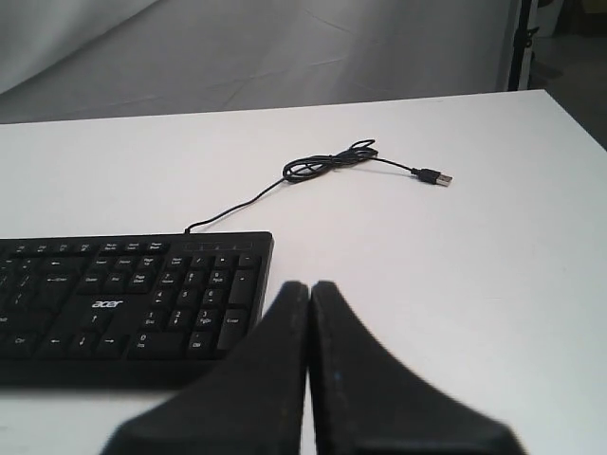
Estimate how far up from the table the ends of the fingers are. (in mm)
approximately 166 millimeters

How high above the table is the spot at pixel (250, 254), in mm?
approximately 23 millimeters

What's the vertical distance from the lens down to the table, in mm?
approximately 261 millimeters

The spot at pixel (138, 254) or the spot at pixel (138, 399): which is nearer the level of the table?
the spot at pixel (138, 399)

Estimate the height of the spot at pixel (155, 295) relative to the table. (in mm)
approximately 22 millimeters

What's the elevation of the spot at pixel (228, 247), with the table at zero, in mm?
approximately 21 millimeters

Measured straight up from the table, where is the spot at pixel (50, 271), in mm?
approximately 24 millimeters

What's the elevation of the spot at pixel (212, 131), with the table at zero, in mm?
approximately 0 millimeters

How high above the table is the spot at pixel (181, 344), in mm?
approximately 21 millimeters

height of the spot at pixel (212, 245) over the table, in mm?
approximately 21 millimeters

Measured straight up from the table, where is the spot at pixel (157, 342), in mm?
approximately 21 millimeters

